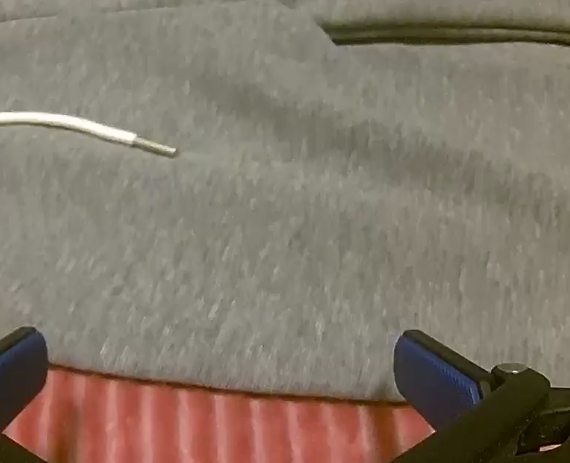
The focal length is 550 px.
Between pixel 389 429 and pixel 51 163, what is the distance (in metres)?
0.171

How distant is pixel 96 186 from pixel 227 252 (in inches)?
2.43

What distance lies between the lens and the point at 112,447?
0.166 m

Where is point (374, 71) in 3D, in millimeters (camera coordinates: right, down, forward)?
(47, -81, 275)

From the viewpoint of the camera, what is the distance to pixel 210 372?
18.2cm

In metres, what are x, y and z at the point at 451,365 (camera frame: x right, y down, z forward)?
(0.035, 0.028, 0.110)

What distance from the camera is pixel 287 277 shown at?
0.671ft

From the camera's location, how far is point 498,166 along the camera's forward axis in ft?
0.789

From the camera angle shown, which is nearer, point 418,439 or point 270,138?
point 418,439

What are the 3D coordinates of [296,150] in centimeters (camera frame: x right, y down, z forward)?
(0.5, -3.5, 24.1)

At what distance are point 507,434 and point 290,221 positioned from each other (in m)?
0.148

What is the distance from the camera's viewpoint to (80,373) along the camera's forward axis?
18.0cm

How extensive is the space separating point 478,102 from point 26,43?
0.242 metres

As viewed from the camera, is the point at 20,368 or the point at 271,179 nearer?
the point at 20,368

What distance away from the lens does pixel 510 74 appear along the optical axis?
292 millimetres

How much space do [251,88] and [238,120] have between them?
1.7 cm

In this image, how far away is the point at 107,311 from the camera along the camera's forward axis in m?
0.190

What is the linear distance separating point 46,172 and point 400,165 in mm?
151

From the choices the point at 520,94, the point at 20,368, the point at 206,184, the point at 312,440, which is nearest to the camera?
the point at 20,368

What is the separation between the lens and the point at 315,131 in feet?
0.791

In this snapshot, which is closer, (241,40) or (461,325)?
(461,325)

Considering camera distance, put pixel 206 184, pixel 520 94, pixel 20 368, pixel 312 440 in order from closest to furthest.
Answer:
pixel 20 368 < pixel 312 440 < pixel 206 184 < pixel 520 94

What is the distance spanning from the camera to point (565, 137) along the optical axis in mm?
271
